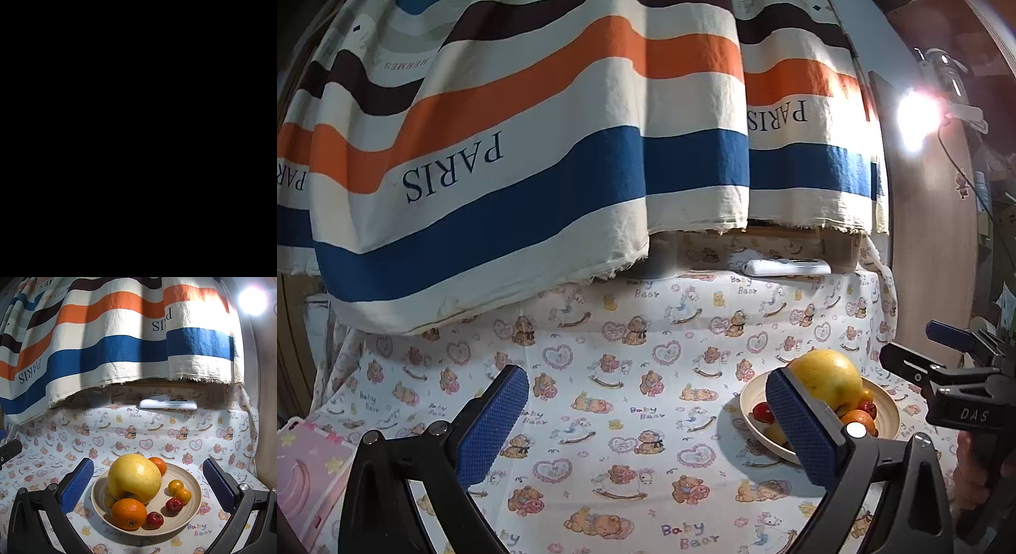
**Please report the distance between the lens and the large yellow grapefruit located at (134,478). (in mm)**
159

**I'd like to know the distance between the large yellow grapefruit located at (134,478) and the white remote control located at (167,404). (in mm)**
190

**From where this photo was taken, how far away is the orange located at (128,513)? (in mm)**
127

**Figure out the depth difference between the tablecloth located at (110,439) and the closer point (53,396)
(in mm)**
105

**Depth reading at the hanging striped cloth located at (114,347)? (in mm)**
246

